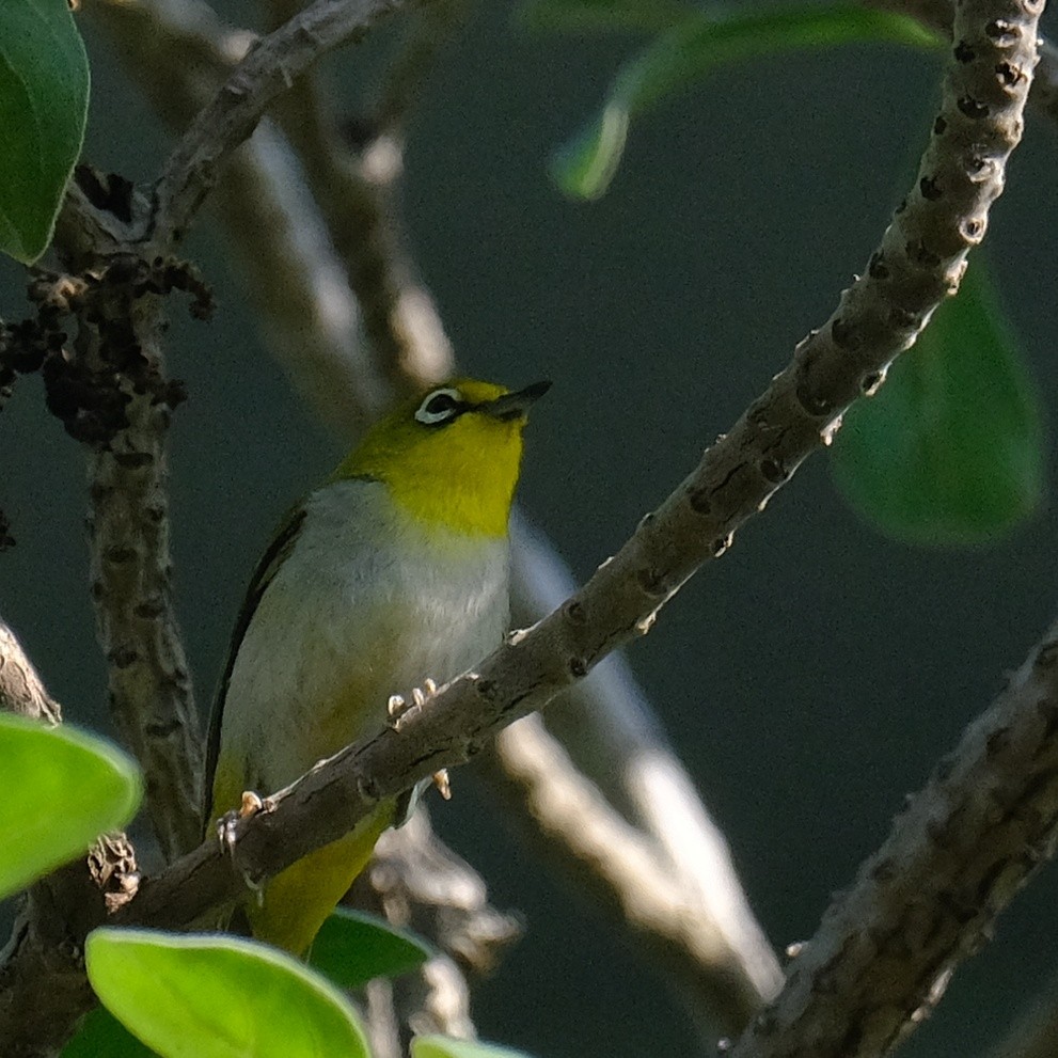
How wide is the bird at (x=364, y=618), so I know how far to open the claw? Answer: 37 millimeters
